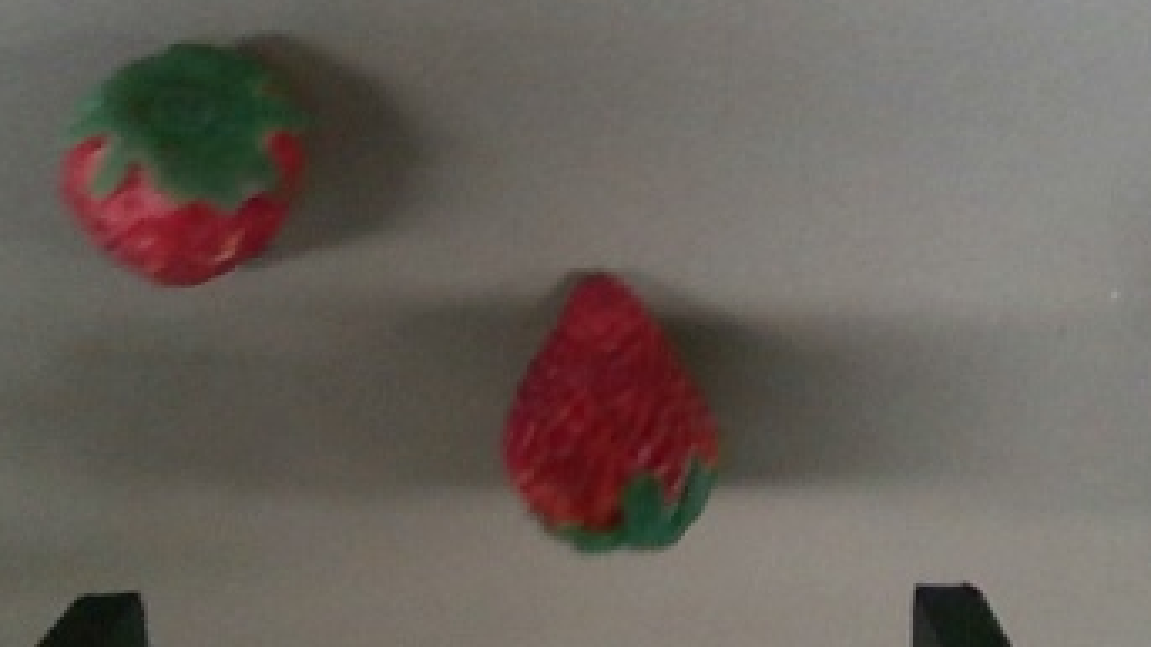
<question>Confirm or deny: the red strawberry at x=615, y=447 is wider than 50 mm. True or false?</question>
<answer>False</answer>
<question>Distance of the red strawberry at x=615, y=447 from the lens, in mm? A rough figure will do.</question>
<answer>~178 mm</answer>
